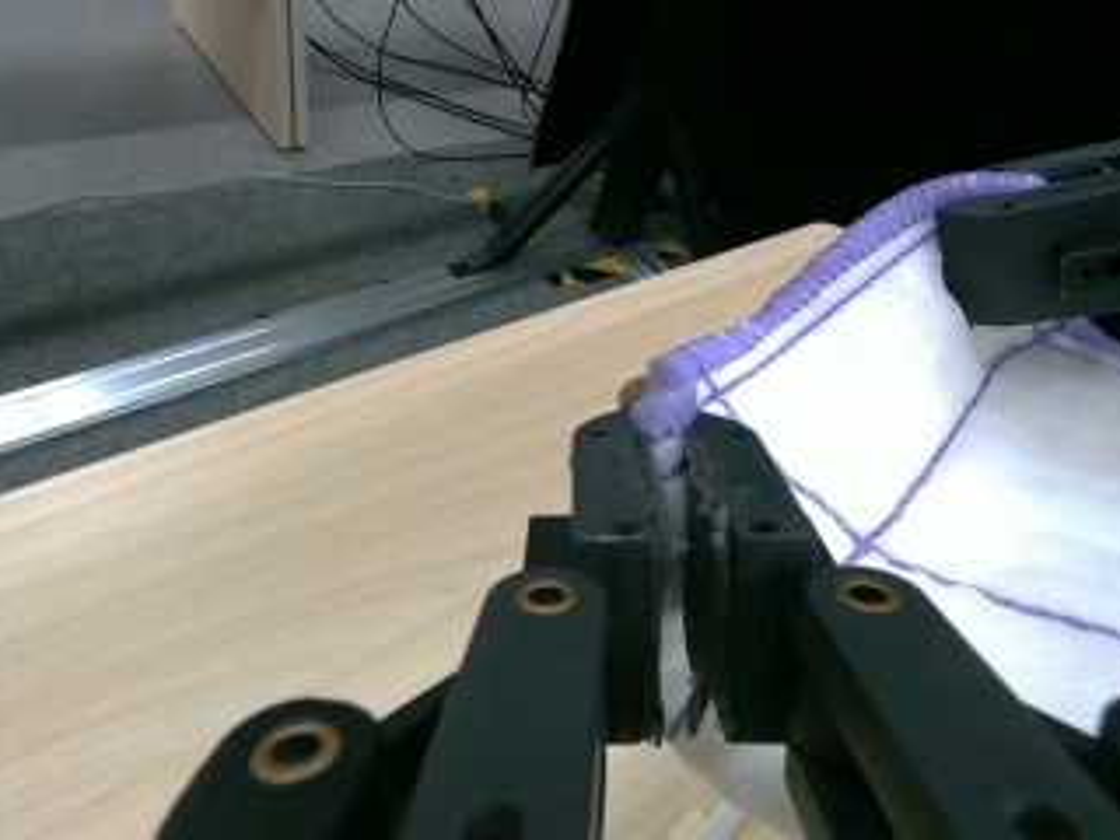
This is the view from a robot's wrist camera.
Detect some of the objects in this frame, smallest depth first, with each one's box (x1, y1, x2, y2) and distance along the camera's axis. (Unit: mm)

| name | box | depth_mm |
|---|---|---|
| black metal stand | [448, 0, 718, 276] | 1330 |
| wooden board | [172, 0, 308, 150] | 1414 |

